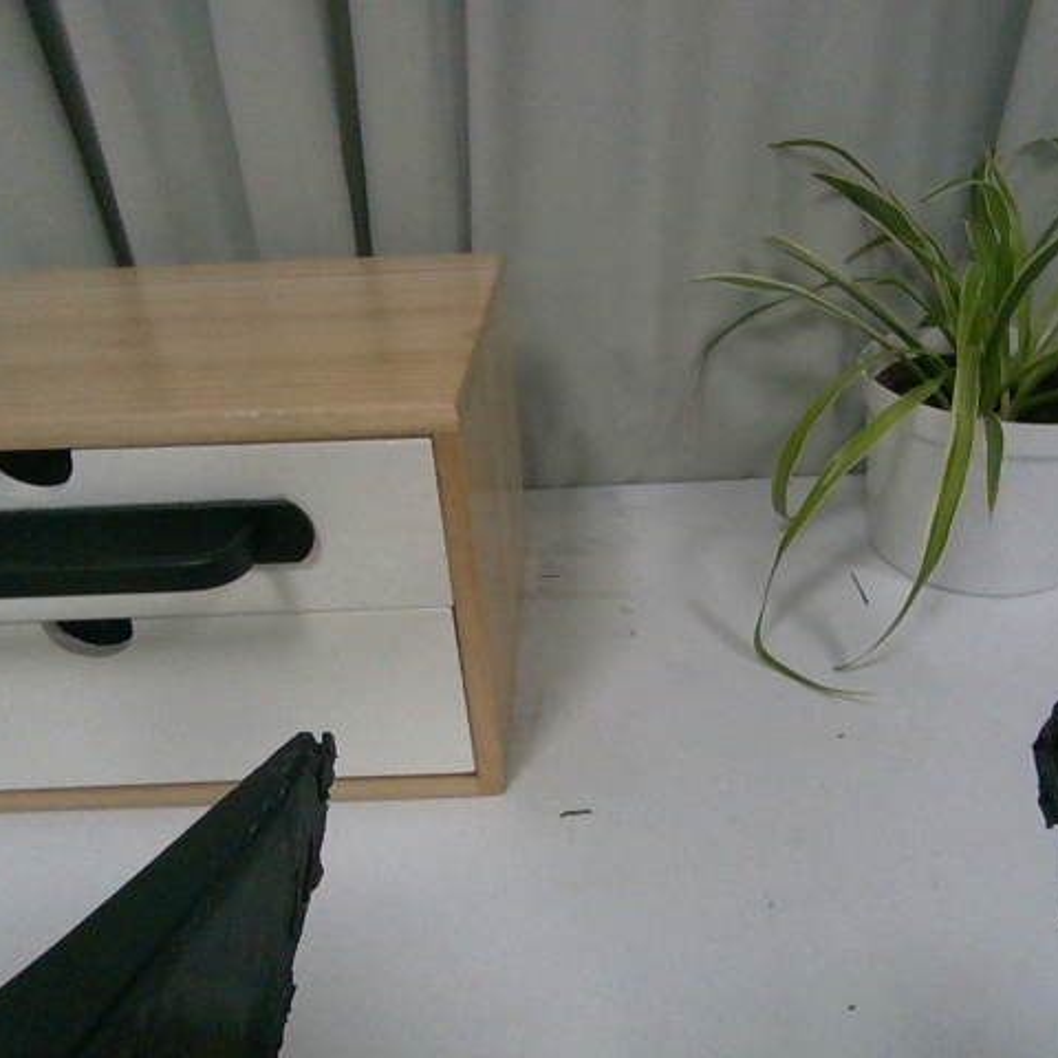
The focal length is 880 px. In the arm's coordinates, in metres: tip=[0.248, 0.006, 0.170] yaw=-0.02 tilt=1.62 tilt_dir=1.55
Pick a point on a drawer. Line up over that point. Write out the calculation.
Drawer: at (369, 519)
Where the gripper would land: below the image
Error right in the image ≈ -0.095 m
Error up in the image ≈ 0.235 m
Image right, in the arm's axes = (cos(yaw), sin(yaw)) = (cos(-0.02), sin(-0.02)) = (1.000, -0.020)
Image up, in the arm's axes = (-sin(yaw), cos(yaw)) = (0.020, 1.000)
Move = error right × image right + error up × image up = -0.095 × (1.000, -0.020) + 0.235 × (0.020, 1.000) = (-0.090, 0.237) m
Target = tip + move = (0.248, 0.006) + (-0.090, 0.237) = (0.158, 0.243) m
Length of the move = √((-0.090)² + 0.237²) = 0.254 m
Lined up before the move (within 0.02 m)? 0.254 ≥ 0.02, so no
